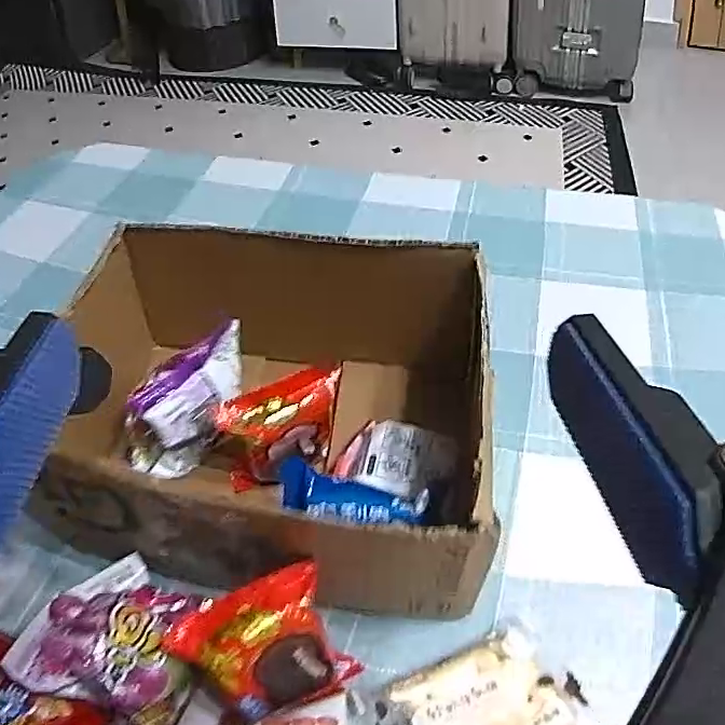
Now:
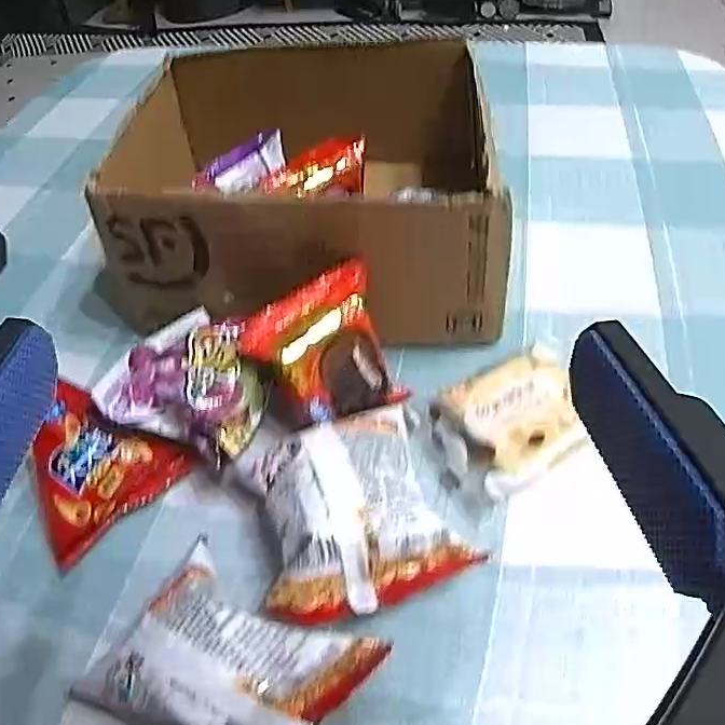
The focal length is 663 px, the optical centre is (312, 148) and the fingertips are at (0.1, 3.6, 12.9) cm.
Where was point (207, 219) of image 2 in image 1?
[141, 499]
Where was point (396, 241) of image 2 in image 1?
[356, 551]
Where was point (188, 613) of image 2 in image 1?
out of view
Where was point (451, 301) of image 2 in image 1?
[417, 589]
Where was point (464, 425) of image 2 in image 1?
out of view
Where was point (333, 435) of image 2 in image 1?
out of view
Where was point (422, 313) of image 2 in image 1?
[382, 595]
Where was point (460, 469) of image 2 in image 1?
out of view
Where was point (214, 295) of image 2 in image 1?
[149, 544]
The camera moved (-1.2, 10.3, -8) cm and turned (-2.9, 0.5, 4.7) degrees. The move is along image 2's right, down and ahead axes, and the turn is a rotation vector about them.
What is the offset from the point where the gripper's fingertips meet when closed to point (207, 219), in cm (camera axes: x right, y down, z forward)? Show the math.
Same point in image 1: (141, 499)
Lens distortion: too large to triangulate
Depth ≈ 33.0 cm
Right of the camera = (x − centre x) × depth / focal length = (207 − 312) × 33.0 / 663 = -5.2 cm
Down from the camera = (y − centre y) × depth / focal length = (219 − 148) × 33.0 / 663 = 3.5 cm
Offset = (right, down, depth) − fingertips = (-5.2, 3.5, 33.0) − (0.1, 3.6, 12.9) = (-5.3, -0.1, 20.1) cm
Would the fingertips close on that exact spot? no
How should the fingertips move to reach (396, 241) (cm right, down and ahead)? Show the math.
Same point in image 1: (356, 551)
Lens distortion: too large to triangulate
Depth ≈ 31.9 cm
Right of the camera = (x − centre x) × depth / focal length = (396 − 312) × 31.9 / 663 = 4.0 cm
Down from the camera = (y − centre y) × depth / focal length = (241 − 148) × 31.9 / 663 = 4.5 cm
Offset = (right, down, depth) − fingertips = (4.0, 4.5, 31.9) − (0.1, 3.6, 12.9) = (3.9, 0.9, 19.0) cm
Would the fingertips close on that exact spot? no
